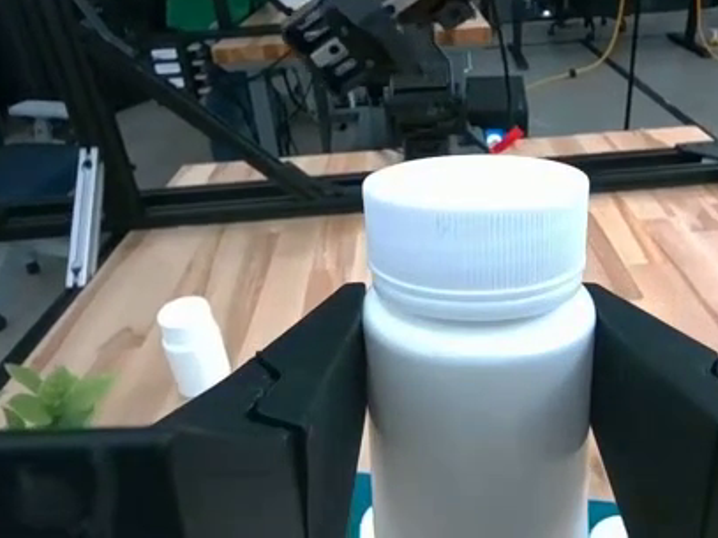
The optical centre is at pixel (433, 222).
Q: how far is the pill bottle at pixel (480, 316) from the camera along each axis (x right, y forward, z up)? give three numbers in metres.
A: [0.007, 0.078, -0.014]
